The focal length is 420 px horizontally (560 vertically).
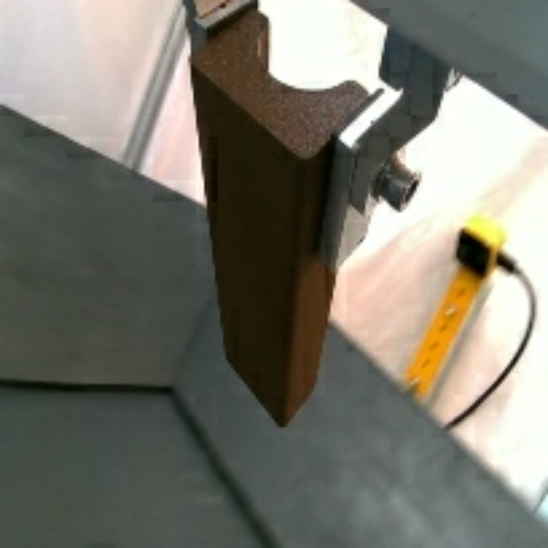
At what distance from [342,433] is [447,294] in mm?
195

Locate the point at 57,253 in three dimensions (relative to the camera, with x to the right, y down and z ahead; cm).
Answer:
(-22.6, -1.6, 42.6)

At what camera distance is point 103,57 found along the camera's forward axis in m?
0.95

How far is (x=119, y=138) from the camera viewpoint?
3.349 ft

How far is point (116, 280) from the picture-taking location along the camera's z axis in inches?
18.80

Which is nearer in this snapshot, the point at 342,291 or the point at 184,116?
the point at 342,291

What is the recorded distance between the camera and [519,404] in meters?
0.51

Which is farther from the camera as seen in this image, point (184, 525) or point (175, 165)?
point (175, 165)

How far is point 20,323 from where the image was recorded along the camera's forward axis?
0.39 meters

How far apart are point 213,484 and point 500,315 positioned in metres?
0.39

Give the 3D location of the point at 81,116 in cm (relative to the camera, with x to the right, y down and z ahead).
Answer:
(-44.5, -27.3, 94.6)

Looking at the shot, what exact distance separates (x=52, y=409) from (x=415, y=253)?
465 mm

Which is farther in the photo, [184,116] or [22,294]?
[184,116]

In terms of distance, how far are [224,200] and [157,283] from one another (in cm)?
40.3

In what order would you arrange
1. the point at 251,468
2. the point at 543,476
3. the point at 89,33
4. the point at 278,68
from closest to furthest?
the point at 251,468
the point at 543,476
the point at 278,68
the point at 89,33

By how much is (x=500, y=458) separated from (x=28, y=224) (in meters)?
0.56

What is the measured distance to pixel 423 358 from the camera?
0.55 m

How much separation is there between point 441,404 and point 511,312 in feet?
0.40

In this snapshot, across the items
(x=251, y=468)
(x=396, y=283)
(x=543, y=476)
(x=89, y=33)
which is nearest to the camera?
(x=251, y=468)

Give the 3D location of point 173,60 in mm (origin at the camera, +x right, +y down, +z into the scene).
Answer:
(-245, -388, 1002)

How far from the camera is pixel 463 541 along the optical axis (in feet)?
1.32

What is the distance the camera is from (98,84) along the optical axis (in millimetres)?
955

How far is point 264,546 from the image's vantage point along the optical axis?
0.41 m
